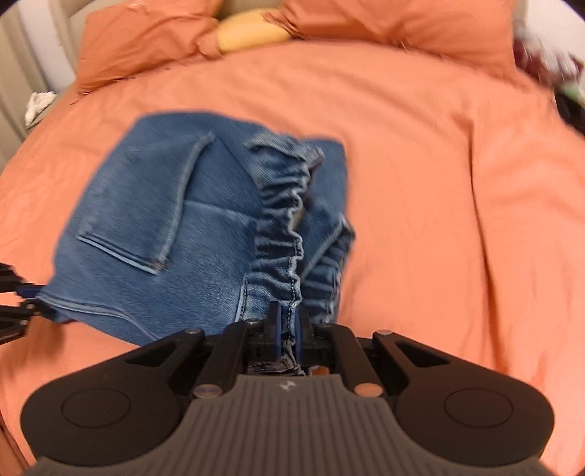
How far away does the spot at pixel [416, 32] sit from the point where this was shot?
About 42.8 cm
What's the depth of the spot at pixel [470, 122] in this frame?
About 30.9 cm
What distance separates the spot at pixel [395, 75] from the camera?
About 39.8 cm
Quick check: how far is the spot at pixel [416, 32] from the spot at pixel [470, 122]?
About 33.1 cm
Of the two, the spot at pixel [505, 312] and the spot at pixel [506, 380], which is closest to the camera?
The spot at pixel [506, 380]
is the spot at pixel [125, 387] more distant from the lens than the spot at pixel [438, 144]
No
